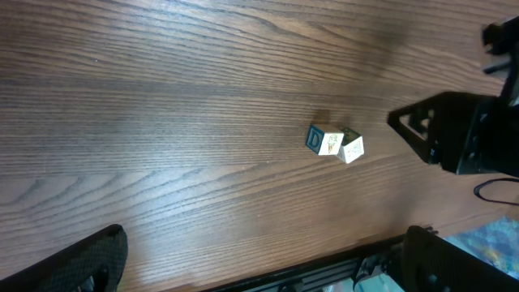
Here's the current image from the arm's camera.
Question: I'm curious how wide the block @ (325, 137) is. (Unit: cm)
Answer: Approximately 4.0 cm.

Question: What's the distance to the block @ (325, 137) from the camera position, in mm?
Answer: Approximately 306 mm.

